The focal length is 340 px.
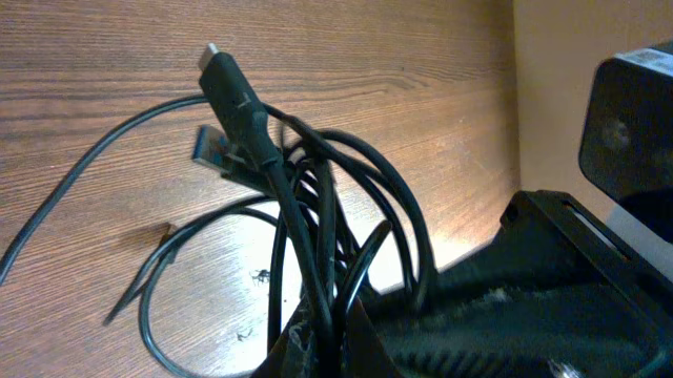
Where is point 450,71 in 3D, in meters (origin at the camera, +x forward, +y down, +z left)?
(0.532, -0.184, -0.177)

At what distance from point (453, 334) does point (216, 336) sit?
0.785 ft

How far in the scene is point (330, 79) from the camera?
0.355m

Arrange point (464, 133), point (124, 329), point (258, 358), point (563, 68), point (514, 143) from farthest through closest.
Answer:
point (514, 143) > point (563, 68) > point (464, 133) > point (258, 358) > point (124, 329)

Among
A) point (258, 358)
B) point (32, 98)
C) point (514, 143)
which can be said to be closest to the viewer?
point (32, 98)

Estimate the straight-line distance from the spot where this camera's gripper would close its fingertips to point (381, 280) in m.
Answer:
0.355

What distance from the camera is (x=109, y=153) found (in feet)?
0.727

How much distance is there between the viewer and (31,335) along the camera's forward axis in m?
0.199

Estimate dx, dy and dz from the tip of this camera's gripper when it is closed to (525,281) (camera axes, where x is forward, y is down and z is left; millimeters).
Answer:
(13, -4, -61)

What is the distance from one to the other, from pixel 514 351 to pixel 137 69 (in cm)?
26.3

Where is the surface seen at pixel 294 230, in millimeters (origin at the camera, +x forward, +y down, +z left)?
(91, 11, 11)

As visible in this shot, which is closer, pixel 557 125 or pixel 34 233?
pixel 34 233

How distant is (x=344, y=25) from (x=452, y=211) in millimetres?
341

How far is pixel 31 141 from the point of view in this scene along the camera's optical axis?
7.67 inches

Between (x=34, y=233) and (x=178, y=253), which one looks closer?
(x=34, y=233)

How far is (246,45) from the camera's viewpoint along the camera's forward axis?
28.7 centimetres

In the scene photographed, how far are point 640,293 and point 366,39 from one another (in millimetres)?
361

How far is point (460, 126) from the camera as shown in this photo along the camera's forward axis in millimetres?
561

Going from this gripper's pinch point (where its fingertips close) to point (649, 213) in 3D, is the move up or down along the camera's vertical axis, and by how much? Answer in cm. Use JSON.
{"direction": "up", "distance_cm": 2.6}

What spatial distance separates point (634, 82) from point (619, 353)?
2.87 inches

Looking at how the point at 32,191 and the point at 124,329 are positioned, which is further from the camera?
the point at 124,329

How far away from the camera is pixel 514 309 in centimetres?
10.1

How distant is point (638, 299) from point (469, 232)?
53.6 centimetres

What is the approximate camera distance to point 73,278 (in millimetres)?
212

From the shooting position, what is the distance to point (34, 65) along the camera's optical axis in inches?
7.64

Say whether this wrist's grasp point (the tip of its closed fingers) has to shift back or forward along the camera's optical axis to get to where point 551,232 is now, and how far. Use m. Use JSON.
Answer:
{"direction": "forward", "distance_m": 0.026}

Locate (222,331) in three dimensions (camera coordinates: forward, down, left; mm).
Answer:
(285, 119, 96)
